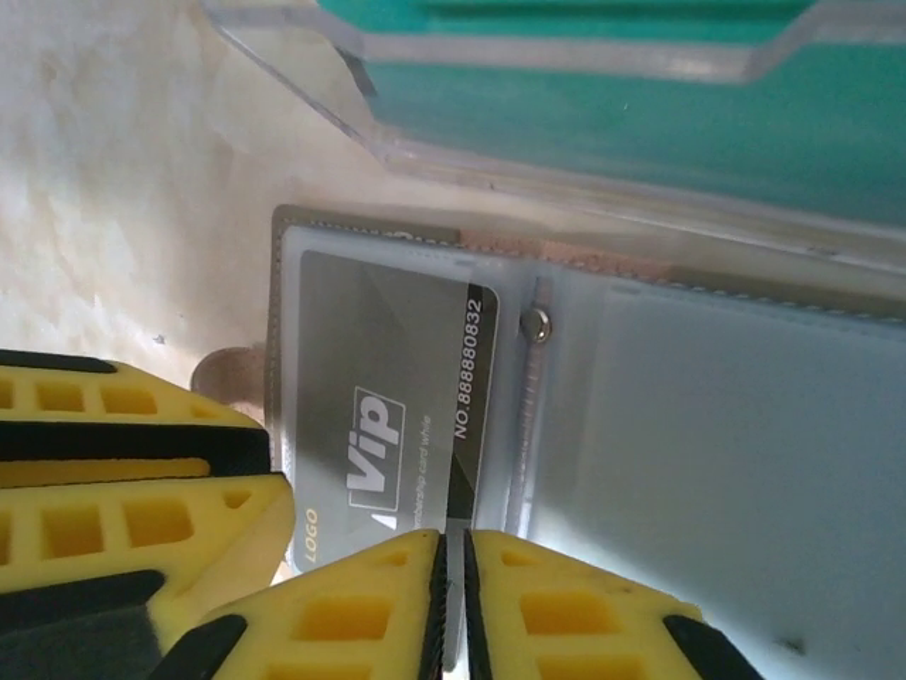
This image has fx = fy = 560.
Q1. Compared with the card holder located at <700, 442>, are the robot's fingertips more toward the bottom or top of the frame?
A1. bottom

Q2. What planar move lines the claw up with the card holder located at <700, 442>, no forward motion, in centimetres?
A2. right: 3.9 / up: 2.0

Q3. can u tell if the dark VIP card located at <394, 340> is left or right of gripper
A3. left

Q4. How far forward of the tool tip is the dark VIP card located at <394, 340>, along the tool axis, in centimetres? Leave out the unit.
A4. 3.9

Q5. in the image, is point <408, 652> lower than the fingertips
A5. yes

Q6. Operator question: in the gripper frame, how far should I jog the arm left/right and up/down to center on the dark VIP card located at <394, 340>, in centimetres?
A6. left: 1.3 / up: 2.2

